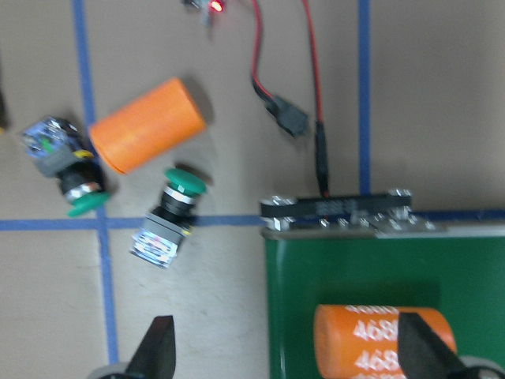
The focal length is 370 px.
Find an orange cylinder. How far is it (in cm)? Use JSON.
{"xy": [163, 118], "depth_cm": 27.7}
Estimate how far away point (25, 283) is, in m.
0.34
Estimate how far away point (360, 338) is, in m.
0.23
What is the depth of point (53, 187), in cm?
32.7
